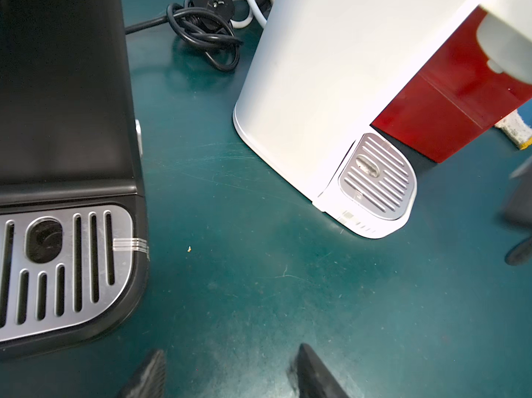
Input: Suppose the white machine at pixel (355, 31) gets bumped rightward in the photo. Does that move it toward the centre?
Output: no
Input: Gust hitting the white machine at pixel (355, 31) on its outward-facing side: would it move left or right in the photo?
Output: left
